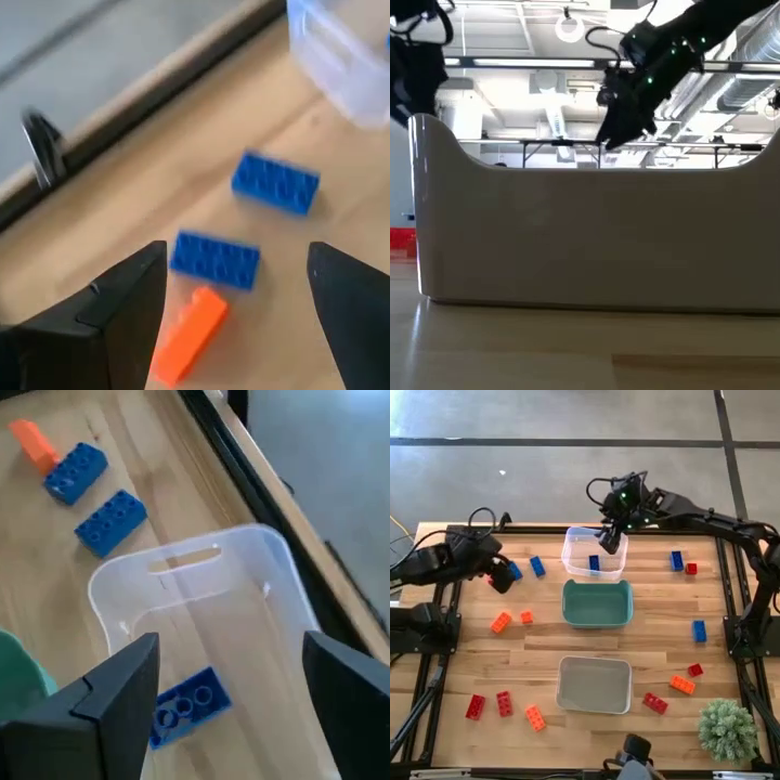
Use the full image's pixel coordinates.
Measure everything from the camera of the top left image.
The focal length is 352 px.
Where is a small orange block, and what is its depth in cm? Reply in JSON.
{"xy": [192, 335], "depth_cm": 23.8}
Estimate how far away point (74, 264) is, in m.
0.29
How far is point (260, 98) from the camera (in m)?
0.32
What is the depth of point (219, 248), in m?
0.26
